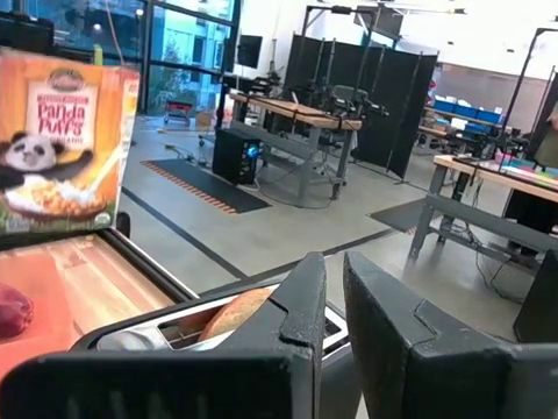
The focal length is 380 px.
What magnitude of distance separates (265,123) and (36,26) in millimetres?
1764

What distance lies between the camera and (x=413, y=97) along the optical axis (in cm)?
455.5

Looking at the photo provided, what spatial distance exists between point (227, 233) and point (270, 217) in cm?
48.6

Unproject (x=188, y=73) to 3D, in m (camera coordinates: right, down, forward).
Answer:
(-0.940, -1.425, 4.049)

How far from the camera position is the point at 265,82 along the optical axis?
3211 millimetres

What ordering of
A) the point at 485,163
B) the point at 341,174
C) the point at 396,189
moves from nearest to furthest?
the point at 485,163
the point at 341,174
the point at 396,189

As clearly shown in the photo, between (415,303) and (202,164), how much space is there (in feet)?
12.67

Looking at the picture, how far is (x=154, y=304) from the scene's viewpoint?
0.58m

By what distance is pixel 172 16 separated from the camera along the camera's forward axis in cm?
380.7

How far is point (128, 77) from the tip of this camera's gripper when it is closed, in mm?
537

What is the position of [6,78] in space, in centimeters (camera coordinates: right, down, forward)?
(-32.6, -15.7, 47.3)

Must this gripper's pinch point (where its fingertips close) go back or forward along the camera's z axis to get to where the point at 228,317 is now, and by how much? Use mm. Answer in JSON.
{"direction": "forward", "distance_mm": 197}

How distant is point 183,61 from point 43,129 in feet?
12.51

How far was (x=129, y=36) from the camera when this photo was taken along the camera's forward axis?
12.040 ft

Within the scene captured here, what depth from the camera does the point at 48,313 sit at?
1.675 feet

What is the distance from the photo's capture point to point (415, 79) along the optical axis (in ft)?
14.74

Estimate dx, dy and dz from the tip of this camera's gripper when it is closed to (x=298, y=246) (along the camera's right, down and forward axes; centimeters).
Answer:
(11.9, 23.5, 252.4)

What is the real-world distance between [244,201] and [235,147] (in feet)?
1.83

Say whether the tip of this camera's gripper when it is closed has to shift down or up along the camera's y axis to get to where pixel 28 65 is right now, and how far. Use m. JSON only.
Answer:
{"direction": "up", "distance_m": 0.194}

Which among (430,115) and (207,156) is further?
(430,115)

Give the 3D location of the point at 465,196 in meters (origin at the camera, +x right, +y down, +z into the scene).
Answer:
(1.465, -0.105, 2.880)

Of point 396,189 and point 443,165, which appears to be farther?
point 396,189

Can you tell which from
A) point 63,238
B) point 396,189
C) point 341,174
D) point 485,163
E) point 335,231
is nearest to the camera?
point 63,238

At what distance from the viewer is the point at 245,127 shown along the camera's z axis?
3288 millimetres

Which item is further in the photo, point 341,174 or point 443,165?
point 341,174

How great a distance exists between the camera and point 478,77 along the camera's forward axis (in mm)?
4418

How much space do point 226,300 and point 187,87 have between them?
403.7 cm
